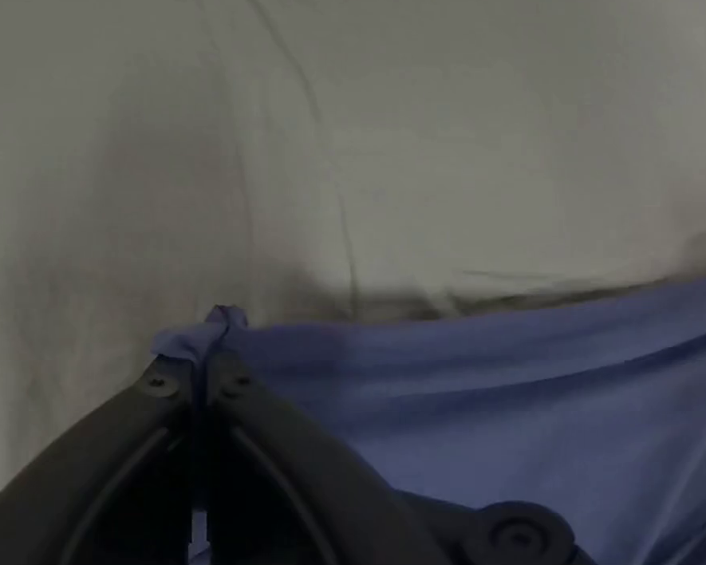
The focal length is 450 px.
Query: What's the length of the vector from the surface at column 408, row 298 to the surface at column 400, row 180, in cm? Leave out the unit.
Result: 4.9
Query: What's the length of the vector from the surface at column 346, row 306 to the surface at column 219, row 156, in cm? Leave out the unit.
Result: 7.5
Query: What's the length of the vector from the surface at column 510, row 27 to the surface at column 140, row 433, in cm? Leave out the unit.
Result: 28.9
